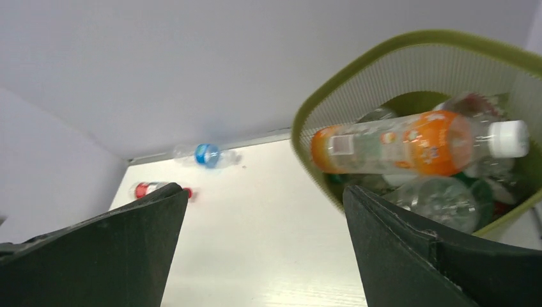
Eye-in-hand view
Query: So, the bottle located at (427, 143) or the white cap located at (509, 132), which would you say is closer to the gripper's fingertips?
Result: the bottle
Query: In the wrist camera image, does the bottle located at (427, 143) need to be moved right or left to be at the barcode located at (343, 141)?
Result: left
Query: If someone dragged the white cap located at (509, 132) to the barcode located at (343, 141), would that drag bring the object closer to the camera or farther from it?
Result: farther
